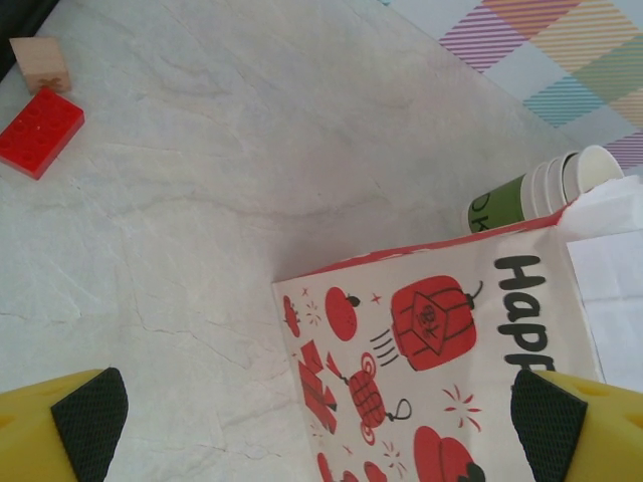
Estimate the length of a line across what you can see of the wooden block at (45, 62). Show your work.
Real span ≈ 3.0 cm
Endpoints: (22, 71), (62, 57)
Span in pixels = √((62 - 22)² + (71 - 57)²) = 42 px
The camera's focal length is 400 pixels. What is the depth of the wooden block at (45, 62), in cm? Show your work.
Depth = focal length × real span / span in pixels = 400 × 3.0 / 42 = 28.6 cm
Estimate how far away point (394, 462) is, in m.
0.248
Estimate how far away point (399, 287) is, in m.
0.222
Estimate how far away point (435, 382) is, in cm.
20.7
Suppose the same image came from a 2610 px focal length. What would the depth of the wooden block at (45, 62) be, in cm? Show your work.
Depth = focal length × real span / span in pixels = 2610 × 3.0 / 42 = 186.4 cm
